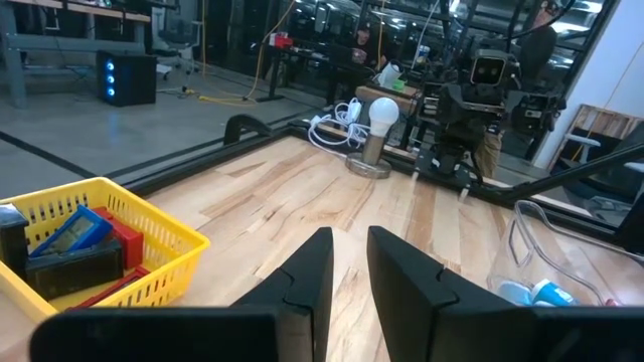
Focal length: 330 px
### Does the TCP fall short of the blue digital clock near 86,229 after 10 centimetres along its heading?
yes

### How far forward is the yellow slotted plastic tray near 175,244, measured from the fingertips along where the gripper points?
15.7 centimetres forward.

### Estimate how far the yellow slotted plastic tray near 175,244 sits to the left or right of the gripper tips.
14.4 centimetres left to line up with the yellow slotted plastic tray near 175,244.

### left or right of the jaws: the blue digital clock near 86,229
Going by the photo, left.

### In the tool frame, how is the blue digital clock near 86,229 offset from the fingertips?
Measured from the fingertips in the tool frame, the blue digital clock near 86,229 lies 22.4 centimetres left, 8.2 centimetres down and 16.0 centimetres forward.

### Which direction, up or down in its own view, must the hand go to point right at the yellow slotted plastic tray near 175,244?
It has to go down to point at the yellow slotted plastic tray near 175,244.

